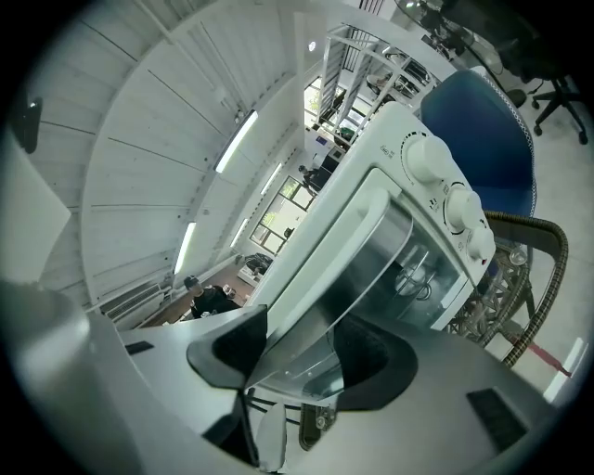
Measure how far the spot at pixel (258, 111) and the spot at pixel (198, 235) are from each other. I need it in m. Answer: roughly 3.125 metres
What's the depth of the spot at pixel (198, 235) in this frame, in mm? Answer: roughly 3112 millimetres
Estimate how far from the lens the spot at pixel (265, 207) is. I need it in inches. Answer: roughly 178.2 inches
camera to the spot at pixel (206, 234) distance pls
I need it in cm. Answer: roughly 347.1 centimetres
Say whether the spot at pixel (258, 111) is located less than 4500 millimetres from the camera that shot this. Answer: yes
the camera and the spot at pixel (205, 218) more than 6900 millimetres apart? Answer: no
